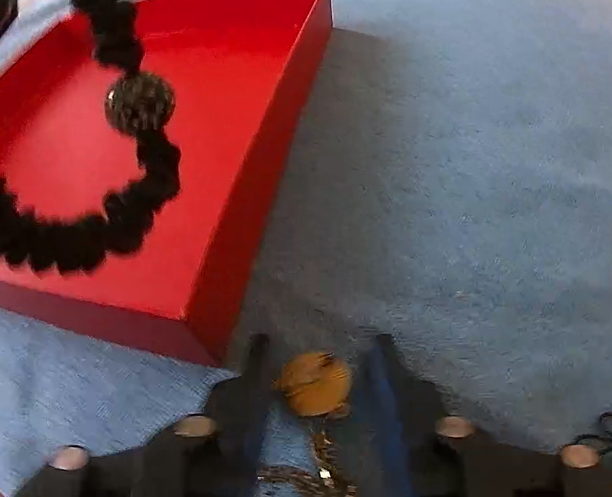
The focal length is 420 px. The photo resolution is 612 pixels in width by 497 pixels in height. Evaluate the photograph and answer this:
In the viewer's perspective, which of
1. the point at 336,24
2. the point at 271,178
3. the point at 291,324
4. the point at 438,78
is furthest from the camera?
the point at 336,24

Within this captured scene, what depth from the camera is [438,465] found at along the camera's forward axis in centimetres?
6.8

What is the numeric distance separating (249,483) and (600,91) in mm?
254

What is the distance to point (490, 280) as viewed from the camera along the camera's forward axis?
0.436 feet

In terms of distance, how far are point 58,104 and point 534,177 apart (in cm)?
29.0

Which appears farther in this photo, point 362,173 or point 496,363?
point 362,173

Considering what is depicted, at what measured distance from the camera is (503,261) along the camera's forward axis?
13.7 cm

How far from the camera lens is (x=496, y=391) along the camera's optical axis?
11.0 centimetres

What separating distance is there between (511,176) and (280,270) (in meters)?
0.102

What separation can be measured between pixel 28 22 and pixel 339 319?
508mm

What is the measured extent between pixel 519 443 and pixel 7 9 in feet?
0.498

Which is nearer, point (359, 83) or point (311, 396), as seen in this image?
point (311, 396)

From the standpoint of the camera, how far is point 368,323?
0.429 feet

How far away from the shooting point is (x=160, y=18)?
0.878 feet

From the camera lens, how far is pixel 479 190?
15.7cm

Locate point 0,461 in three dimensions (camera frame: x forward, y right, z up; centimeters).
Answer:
(10.8, -11.2, -7.8)

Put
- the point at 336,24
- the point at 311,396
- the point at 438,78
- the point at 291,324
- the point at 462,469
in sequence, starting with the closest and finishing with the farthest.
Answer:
1. the point at 462,469
2. the point at 311,396
3. the point at 291,324
4. the point at 438,78
5. the point at 336,24

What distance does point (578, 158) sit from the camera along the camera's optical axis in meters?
0.159

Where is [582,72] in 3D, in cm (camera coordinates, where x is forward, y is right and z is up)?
(20.0, 16.9, 10.7)

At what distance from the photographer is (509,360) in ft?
0.380

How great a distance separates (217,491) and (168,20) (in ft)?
1.009

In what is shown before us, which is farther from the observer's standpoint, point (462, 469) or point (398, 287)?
point (398, 287)

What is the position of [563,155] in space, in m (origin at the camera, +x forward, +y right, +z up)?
(0.162, 0.117, 0.042)
